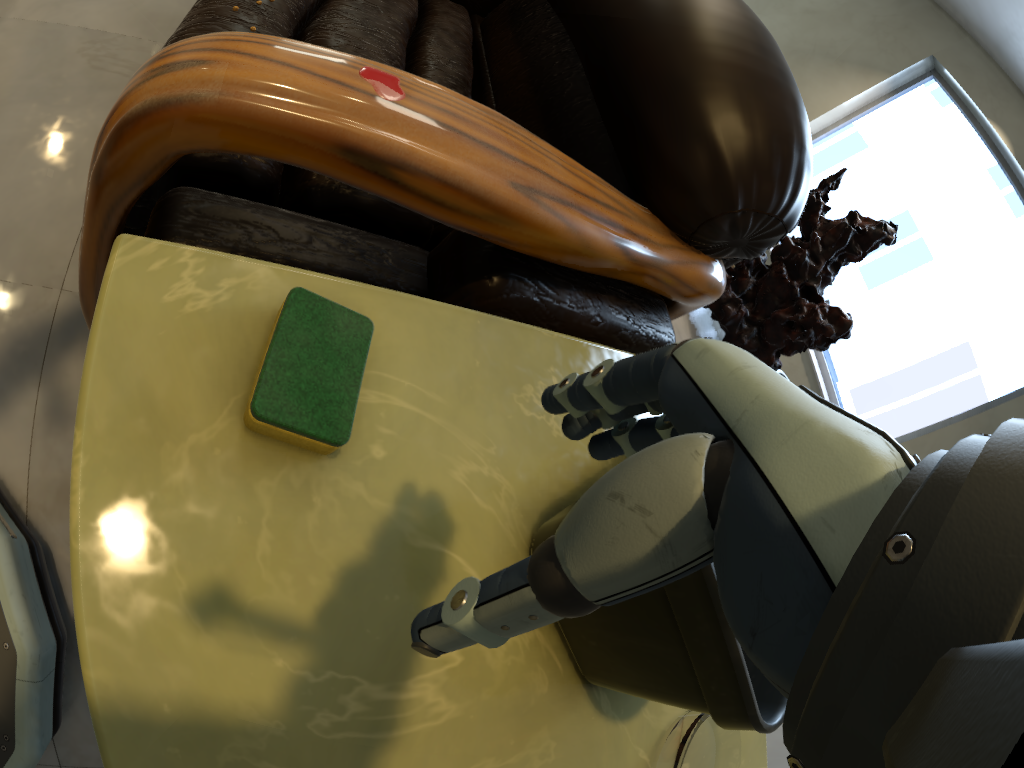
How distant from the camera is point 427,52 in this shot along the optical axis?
2.607 ft

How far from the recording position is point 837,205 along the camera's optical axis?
5.947m

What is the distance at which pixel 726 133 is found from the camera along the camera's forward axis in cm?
52.1

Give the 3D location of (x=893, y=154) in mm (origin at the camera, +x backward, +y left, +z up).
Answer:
(-5136, -6020, 3621)

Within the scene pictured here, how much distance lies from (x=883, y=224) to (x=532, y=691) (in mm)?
2500

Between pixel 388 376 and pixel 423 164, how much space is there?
17.1 cm

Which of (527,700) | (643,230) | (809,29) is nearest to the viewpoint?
(527,700)

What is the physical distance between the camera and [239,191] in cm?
47.0

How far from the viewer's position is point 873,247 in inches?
71.14

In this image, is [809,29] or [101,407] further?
[809,29]

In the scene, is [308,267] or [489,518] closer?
[489,518]

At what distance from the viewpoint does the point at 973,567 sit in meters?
0.026

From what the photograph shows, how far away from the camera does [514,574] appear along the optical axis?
3.85 inches

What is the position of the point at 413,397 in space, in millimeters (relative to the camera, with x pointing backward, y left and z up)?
(-356, 75, -10)

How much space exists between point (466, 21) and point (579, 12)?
46.2 cm

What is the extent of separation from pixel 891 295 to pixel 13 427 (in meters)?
8.088

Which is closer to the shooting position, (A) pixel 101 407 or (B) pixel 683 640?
(A) pixel 101 407

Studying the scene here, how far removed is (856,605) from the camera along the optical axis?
3.7 cm

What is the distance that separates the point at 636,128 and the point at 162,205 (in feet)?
1.976

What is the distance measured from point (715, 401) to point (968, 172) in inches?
334.51

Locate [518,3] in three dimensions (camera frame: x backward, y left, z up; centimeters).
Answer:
(-93.0, -1.6, 96.4)

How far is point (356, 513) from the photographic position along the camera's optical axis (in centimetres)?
29.3

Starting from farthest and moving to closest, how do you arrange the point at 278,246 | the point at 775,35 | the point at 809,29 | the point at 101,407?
the point at 775,35
the point at 809,29
the point at 278,246
the point at 101,407
